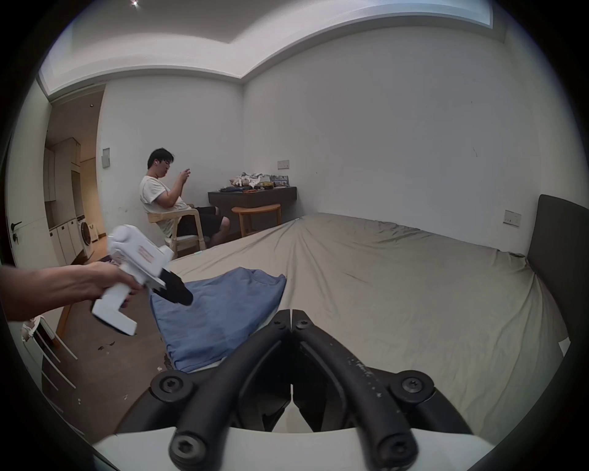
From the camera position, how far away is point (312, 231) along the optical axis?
3.803 ft

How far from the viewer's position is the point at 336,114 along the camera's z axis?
1270 mm

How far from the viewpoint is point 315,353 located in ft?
0.215

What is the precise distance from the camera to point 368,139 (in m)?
1.177

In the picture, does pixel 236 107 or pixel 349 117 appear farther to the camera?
pixel 236 107

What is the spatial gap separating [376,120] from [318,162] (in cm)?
66.1

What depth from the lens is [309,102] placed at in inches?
54.53

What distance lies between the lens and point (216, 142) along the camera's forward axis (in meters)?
1.888

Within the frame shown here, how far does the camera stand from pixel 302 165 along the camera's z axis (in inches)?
66.04

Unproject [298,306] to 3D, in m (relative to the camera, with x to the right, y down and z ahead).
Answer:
(0.012, 0.213, 0.498)

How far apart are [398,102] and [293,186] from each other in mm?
1315

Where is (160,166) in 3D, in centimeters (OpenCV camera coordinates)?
(-120.7, -62.9, 118.4)

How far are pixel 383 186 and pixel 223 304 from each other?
52.19 inches

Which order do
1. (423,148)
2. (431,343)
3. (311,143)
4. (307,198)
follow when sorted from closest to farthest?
(431,343) < (423,148) < (311,143) < (307,198)

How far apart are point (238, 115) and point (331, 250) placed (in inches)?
90.51

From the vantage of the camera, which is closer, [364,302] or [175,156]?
[364,302]

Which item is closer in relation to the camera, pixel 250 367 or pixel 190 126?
pixel 250 367

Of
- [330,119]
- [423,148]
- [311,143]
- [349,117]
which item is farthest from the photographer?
[311,143]

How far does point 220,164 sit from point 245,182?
0.579 m

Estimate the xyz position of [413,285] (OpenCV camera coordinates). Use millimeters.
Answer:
(446, 187, 539)

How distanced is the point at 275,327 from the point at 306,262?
0.681m

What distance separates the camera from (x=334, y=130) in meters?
1.338

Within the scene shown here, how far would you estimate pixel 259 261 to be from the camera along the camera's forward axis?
2.561 ft
